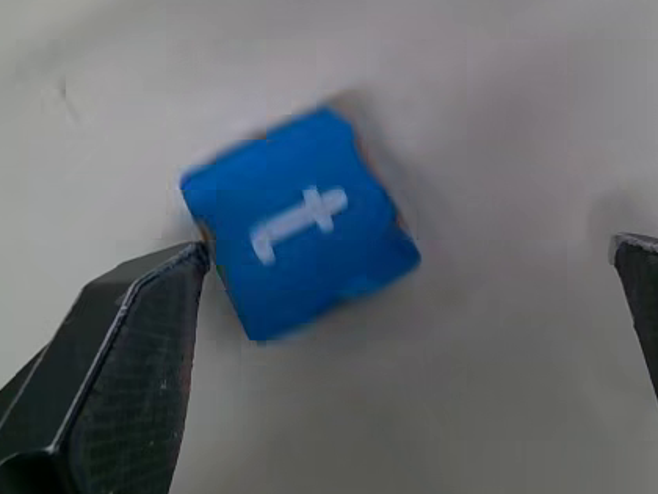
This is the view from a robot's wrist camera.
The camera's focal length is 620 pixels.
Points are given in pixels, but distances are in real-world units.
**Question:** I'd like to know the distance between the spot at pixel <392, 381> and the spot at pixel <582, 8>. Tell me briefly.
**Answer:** It's about 7.6 centimeters.

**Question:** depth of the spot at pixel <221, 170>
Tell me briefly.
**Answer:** Roughly 10.6 centimeters from the viewpoint.

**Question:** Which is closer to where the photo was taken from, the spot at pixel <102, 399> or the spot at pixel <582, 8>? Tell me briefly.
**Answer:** The spot at pixel <102, 399> is nearer.

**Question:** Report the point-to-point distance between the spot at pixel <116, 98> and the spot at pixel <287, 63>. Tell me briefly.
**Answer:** That's roughly 3.2 centimeters.

